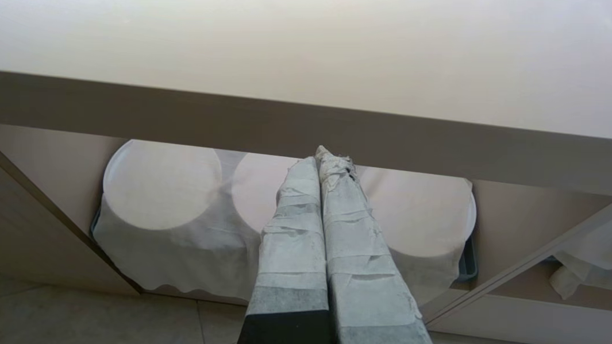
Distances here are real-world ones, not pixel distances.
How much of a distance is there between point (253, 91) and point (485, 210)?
0.587 m

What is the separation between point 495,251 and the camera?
688mm

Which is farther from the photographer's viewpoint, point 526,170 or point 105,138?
point 105,138

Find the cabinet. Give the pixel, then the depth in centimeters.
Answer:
(33, 149), 54.3 centimeters

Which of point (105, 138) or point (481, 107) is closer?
point (481, 107)

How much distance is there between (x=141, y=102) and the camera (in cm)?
34.9

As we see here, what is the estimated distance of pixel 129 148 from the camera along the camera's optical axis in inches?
30.58

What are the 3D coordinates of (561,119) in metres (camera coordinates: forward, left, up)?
(0.345, -0.232, 0.047)

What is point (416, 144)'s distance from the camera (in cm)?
37.0

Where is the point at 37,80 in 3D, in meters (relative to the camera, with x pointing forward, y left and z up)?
(0.328, 0.250, 0.085)

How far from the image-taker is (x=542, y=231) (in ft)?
1.869

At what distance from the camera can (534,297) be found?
78.5cm

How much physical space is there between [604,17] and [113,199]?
814 millimetres

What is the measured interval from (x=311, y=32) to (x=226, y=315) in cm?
91.4

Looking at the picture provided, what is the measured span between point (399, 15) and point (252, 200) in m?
0.447

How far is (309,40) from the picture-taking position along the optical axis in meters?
0.379

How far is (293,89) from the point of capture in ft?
1.107

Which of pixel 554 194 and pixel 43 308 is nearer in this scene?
pixel 554 194
